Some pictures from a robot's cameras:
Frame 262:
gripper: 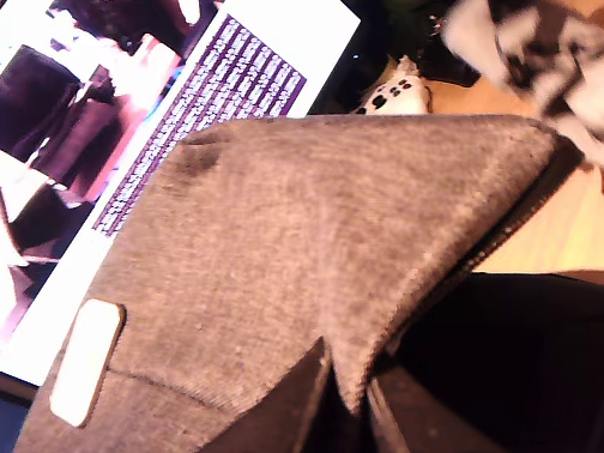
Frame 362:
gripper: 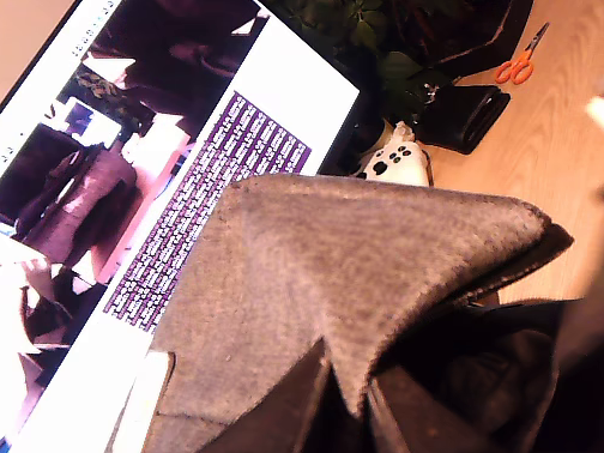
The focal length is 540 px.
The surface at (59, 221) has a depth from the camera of 0.522 m.
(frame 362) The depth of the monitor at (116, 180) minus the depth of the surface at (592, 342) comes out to 0.383 m.
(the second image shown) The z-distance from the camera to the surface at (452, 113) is 0.680 m.
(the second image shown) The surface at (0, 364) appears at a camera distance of 0.501 m.
